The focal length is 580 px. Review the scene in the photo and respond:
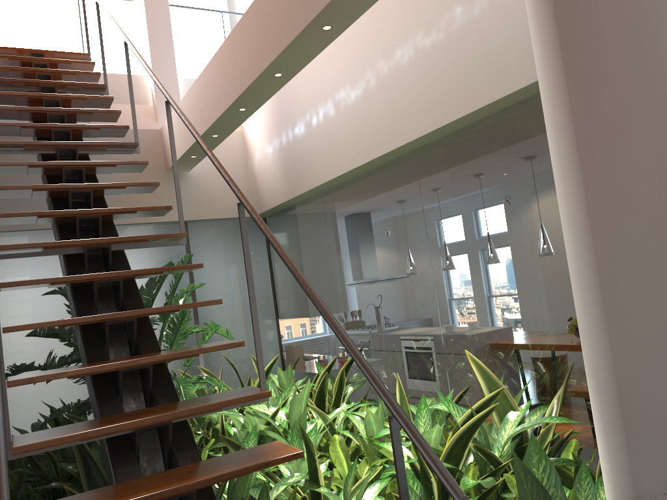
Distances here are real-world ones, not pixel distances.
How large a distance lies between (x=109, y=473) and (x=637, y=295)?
5.18ft

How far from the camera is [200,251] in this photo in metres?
5.21

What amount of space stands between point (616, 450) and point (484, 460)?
964mm

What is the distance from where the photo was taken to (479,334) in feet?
10.3

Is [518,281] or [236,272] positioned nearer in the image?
[518,281]

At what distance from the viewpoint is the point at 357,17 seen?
104 inches

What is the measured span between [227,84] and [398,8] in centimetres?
112

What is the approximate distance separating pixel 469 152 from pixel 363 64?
100 centimetres

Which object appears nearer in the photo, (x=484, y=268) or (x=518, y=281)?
(x=518, y=281)

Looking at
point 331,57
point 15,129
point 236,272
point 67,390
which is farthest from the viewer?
point 236,272

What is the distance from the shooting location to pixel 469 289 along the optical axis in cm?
318

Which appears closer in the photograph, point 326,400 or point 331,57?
point 326,400

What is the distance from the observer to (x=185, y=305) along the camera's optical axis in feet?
7.35

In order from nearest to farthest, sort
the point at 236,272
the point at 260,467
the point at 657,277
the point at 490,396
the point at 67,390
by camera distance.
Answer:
the point at 657,277, the point at 260,467, the point at 490,396, the point at 67,390, the point at 236,272

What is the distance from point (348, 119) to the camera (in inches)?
151

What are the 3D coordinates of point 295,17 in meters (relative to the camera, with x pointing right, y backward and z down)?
(-0.18, -2.73, -1.10)

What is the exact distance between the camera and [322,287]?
465cm

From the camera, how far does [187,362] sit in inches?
148

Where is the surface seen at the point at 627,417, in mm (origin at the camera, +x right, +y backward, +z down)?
(686, -1348, 391)

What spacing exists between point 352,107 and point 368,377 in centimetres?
268

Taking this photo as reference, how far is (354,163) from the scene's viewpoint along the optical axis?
3.81 metres

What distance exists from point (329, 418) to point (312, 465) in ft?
2.87

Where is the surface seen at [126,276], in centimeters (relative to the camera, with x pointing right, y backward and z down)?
(-84, -235, 11)
